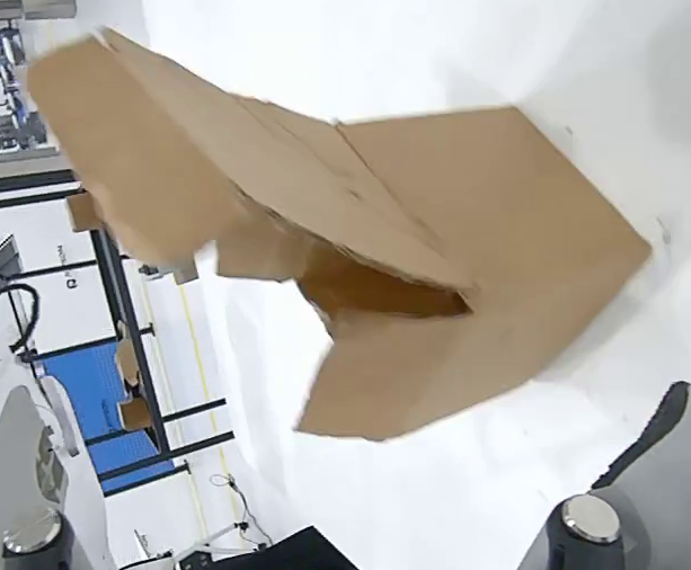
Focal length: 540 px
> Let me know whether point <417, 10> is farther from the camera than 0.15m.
yep
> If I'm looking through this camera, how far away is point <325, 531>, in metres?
Roughly 0.52m from the viewpoint.
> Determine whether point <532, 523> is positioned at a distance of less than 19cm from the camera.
nope
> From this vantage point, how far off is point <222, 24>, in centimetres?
Roughly 46cm from the viewpoint.
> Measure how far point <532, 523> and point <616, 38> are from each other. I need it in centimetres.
21cm
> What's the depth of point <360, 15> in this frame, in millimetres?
That's 294mm.
